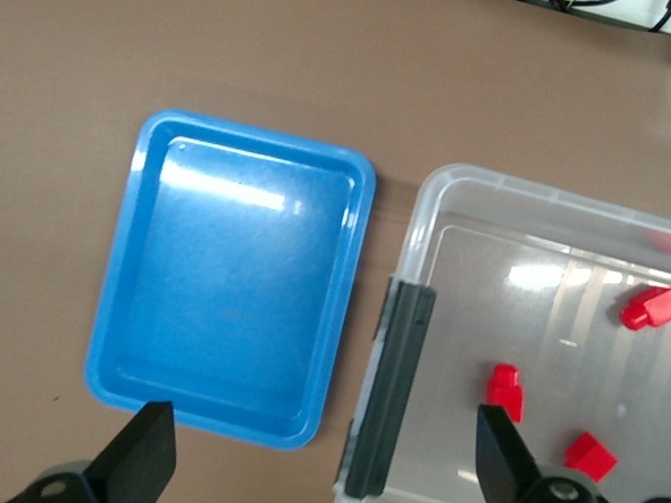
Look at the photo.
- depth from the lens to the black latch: 41.0 cm.
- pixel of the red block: 503,389
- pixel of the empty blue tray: 123,314
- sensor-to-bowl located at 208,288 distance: Bowl not visible.
